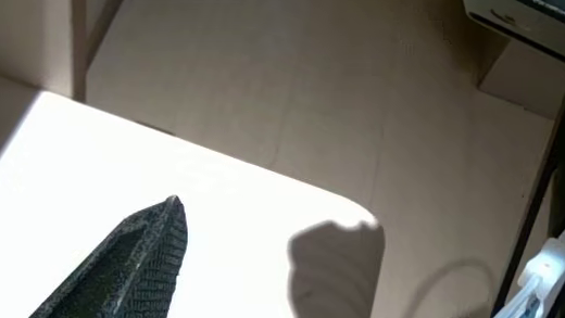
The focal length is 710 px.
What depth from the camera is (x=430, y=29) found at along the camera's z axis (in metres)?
1.79

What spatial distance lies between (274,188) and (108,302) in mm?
310

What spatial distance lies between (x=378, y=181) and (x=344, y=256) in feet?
3.60

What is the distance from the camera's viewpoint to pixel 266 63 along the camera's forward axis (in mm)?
1597

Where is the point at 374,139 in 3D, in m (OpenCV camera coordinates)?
(0.203, -0.042, 1.542)

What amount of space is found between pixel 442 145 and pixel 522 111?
0.28m

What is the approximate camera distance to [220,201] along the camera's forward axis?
0.39 metres

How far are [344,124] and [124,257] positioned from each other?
1.45m

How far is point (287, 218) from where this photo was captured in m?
0.40

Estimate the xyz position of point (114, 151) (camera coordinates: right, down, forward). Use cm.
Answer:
(-8.8, -0.3, 39.8)

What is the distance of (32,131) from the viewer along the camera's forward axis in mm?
395

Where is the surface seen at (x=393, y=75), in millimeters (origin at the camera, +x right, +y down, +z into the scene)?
(264, -194, 1664)

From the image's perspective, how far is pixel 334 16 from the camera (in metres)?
1.73

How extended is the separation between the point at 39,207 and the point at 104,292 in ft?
0.94

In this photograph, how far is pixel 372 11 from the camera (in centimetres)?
177.5

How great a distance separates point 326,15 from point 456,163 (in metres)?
0.47

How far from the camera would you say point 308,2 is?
1.73m

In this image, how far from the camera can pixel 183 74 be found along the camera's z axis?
60.45 inches
